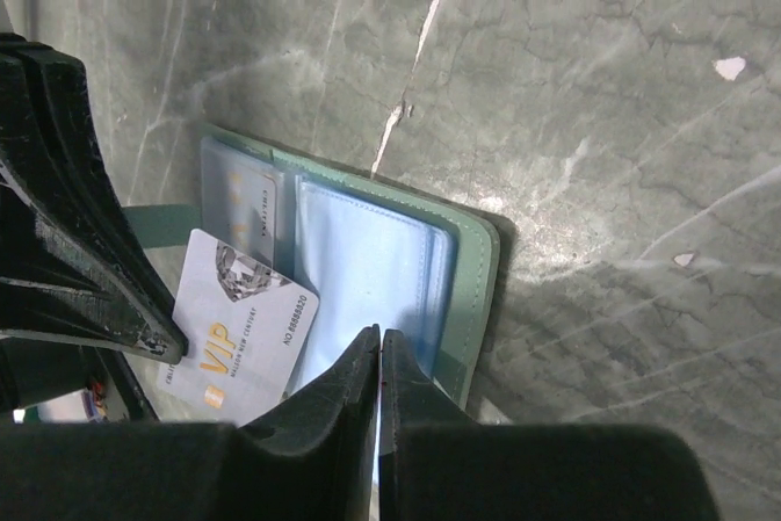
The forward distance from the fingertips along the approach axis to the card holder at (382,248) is 2cm.
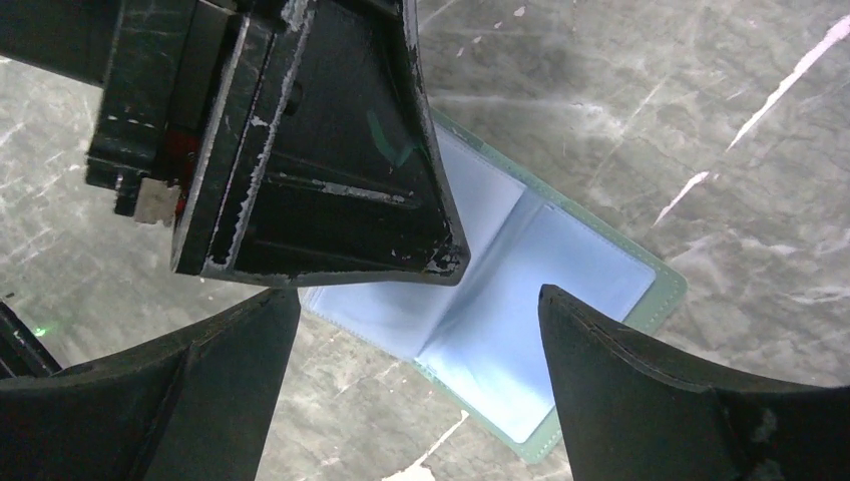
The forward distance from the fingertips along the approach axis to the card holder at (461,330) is 1cm.
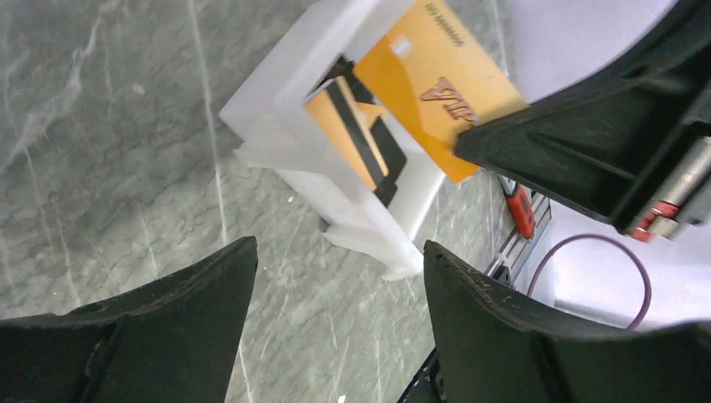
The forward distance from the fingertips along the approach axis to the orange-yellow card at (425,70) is 9cm.
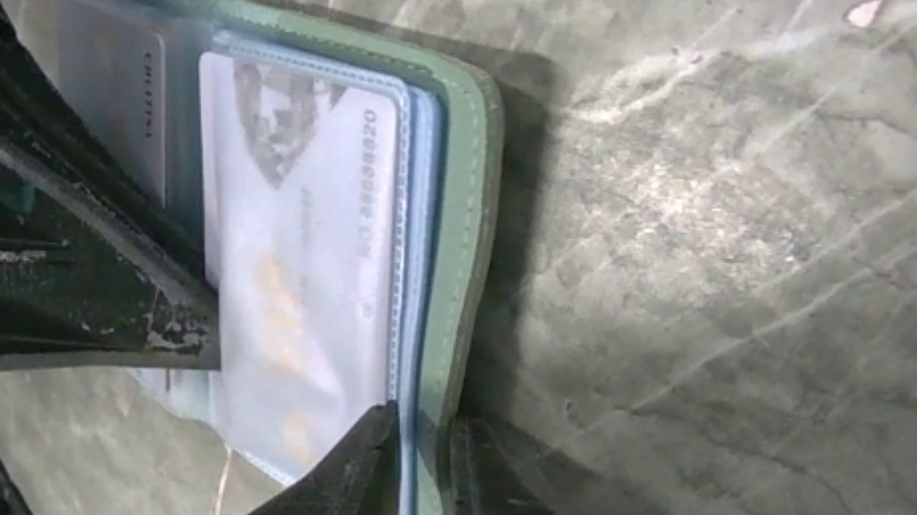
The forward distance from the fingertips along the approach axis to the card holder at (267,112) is 4cm.
